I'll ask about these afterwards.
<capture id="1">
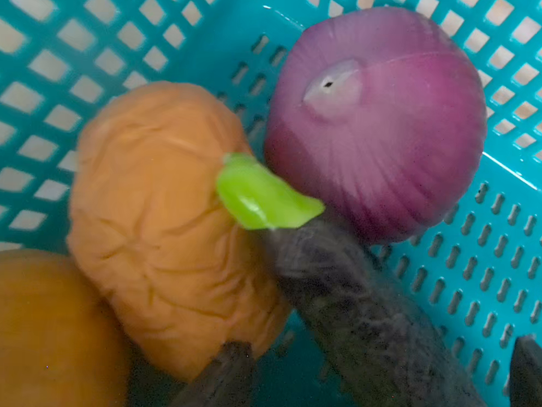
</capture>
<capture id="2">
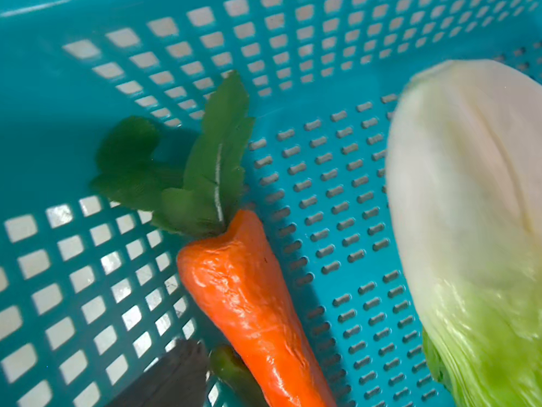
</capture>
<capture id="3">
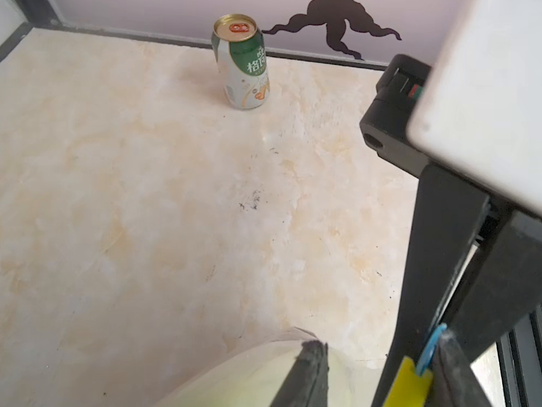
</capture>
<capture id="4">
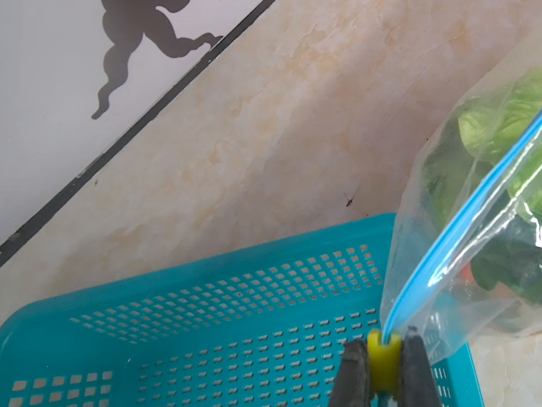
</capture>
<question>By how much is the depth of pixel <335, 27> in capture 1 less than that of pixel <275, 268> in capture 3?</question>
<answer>34.0 cm.</answer>
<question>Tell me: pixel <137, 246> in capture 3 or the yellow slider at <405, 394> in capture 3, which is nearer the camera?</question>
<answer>The yellow slider at <405, 394> in capture 3.</answer>
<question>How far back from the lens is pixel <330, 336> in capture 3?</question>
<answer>Roughly 40.2 cm.</answer>
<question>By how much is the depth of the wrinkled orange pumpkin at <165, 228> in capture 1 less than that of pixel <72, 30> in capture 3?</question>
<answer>58.7 cm.</answer>
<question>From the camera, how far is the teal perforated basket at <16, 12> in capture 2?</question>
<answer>Roughly 9.6 cm.</answer>
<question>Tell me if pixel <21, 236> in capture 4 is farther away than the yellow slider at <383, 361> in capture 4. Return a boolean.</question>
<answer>True</answer>
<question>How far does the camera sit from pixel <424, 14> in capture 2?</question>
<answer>Roughly 14.5 cm.</answer>
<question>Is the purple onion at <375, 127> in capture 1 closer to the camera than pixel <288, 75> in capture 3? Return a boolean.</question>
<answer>True</answer>
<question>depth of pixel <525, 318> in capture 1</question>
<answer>Roughly 14.3 cm.</answer>
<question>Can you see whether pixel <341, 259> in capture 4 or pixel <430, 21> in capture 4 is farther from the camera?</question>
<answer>Pixel <430, 21> in capture 4.</answer>
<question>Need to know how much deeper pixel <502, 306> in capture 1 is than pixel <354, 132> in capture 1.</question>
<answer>Roughly 5.1 cm.</answer>
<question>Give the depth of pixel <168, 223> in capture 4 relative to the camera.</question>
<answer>Roughly 47.7 cm.</answer>
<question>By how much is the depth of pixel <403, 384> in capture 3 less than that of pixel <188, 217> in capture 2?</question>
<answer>6.9 cm.</answer>
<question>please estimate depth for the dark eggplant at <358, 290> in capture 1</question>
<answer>Roughly 8.7 cm.</answer>
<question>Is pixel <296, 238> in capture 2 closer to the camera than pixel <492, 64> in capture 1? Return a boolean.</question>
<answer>False</answer>
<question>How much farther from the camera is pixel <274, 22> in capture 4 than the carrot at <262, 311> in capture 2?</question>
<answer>35.0 cm.</answer>
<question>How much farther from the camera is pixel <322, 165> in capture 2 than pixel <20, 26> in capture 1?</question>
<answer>9.0 cm.</answer>
